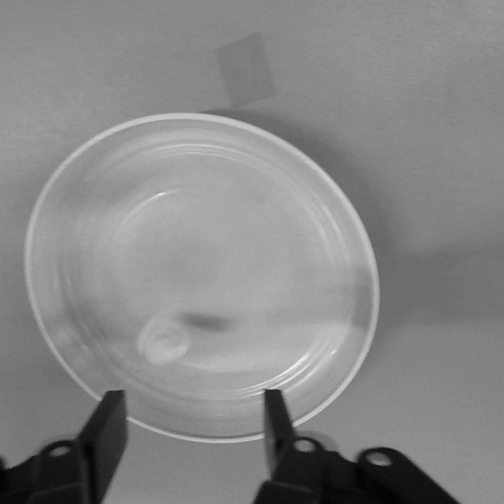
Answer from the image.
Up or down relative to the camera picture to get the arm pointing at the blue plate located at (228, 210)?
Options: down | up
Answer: up
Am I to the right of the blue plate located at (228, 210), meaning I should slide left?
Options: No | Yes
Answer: No
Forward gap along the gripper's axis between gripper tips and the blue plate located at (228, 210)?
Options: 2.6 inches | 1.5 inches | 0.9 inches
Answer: 2.6 inches
